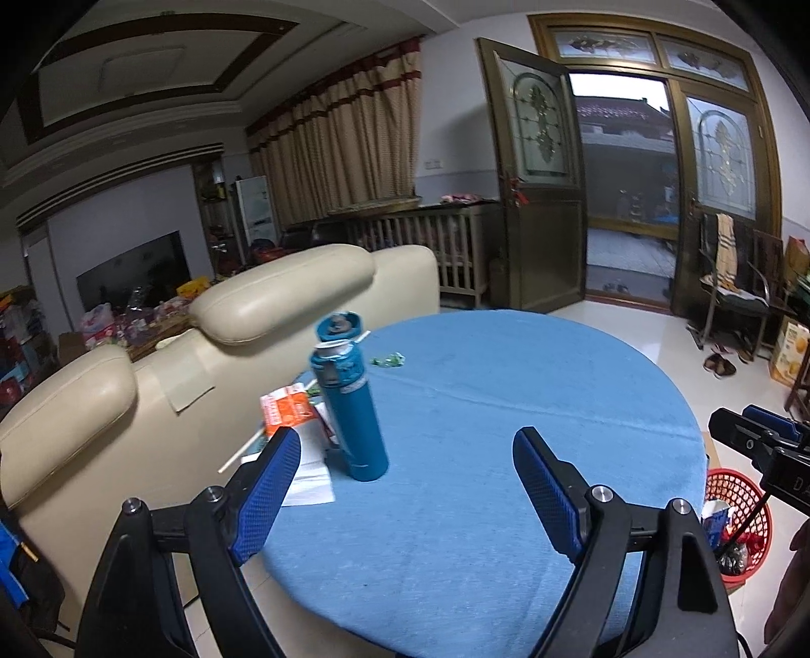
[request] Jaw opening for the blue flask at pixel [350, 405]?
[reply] approximately 59 millimetres
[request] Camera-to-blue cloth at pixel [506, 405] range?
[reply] approximately 540 millimetres
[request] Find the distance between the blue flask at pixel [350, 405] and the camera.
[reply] approximately 367 millimetres
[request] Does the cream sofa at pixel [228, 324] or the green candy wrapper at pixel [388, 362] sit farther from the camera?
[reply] the green candy wrapper
